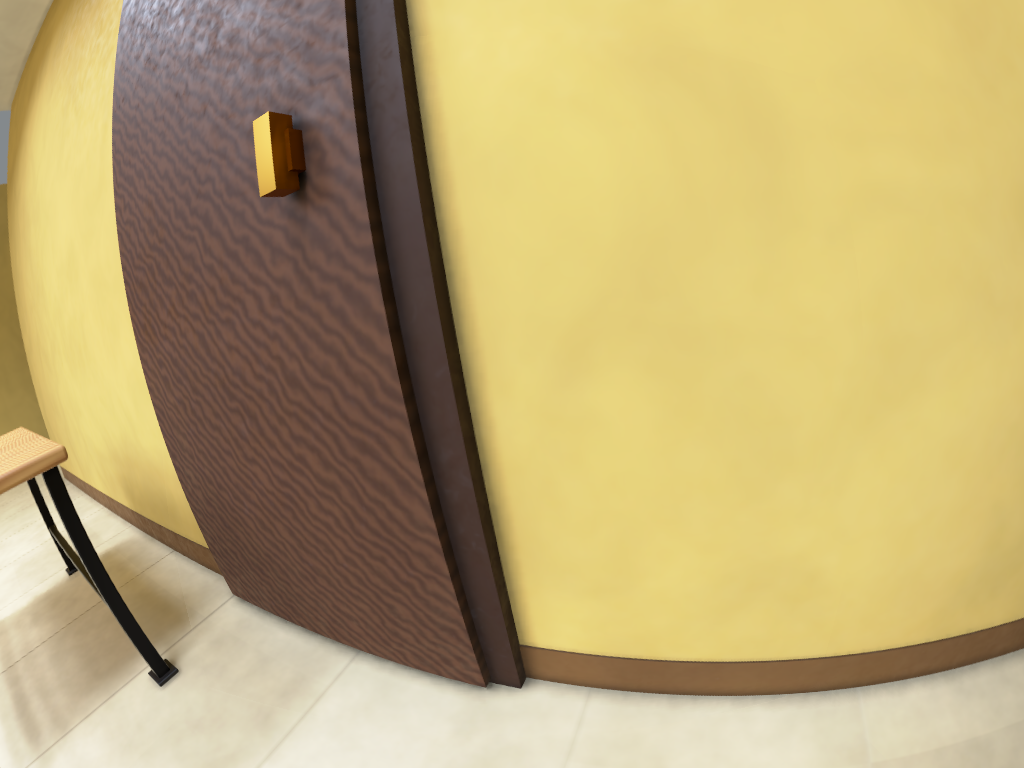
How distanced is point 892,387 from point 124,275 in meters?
1.70

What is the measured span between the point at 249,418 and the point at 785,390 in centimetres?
95.8

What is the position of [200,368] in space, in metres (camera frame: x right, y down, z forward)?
(-0.706, -0.035, 0.847)

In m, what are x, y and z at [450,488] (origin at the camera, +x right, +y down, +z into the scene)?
(-0.100, 0.170, 0.712)

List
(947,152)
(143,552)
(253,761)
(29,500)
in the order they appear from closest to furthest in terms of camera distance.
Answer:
1. (947,152)
2. (253,761)
3. (143,552)
4. (29,500)

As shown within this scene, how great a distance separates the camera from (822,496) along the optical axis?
0.54m

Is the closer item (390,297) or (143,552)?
(390,297)

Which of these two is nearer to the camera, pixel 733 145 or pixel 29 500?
pixel 733 145

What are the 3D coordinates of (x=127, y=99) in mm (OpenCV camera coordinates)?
(-1063, -786, 730)

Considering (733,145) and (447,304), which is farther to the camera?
(447,304)

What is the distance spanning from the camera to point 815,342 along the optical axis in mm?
487

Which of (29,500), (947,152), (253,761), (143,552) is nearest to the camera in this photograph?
(947,152)

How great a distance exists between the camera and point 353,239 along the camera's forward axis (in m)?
0.60

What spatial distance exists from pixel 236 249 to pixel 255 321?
143 millimetres

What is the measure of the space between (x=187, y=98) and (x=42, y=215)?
6.768ft

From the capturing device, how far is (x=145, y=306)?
2.921ft

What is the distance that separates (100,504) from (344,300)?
2942mm

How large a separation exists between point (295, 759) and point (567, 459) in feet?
2.92

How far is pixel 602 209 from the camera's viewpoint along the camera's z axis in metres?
0.54

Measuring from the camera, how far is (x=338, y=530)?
2.682 feet

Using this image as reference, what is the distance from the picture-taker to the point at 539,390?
0.65 metres

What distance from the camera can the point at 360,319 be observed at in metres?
0.64

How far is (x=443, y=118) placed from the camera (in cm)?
56.7
